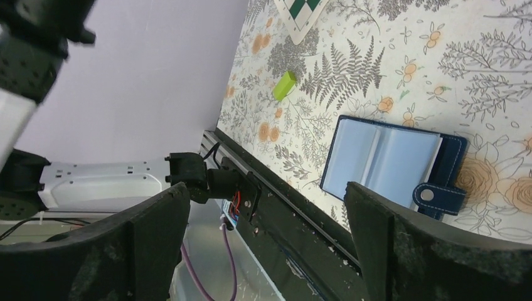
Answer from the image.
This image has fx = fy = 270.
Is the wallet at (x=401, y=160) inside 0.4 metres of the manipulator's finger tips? yes
